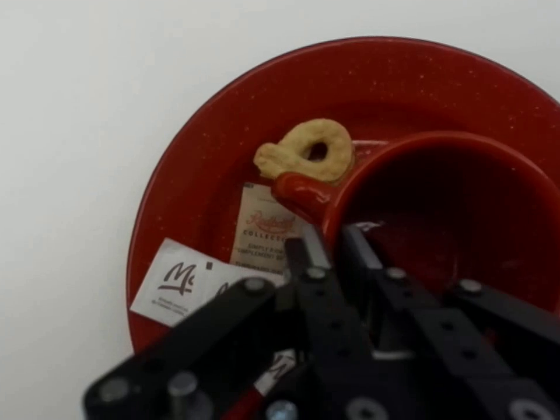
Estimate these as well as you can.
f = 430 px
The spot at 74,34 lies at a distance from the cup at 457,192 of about 244 mm.
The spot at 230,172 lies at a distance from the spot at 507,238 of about 140 mm.
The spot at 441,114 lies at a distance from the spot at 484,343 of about 164 mm.
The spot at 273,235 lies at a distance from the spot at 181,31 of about 139 mm.
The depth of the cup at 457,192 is 216 mm.
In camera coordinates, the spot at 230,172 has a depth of 237 mm.
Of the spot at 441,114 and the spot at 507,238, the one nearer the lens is the spot at 507,238.
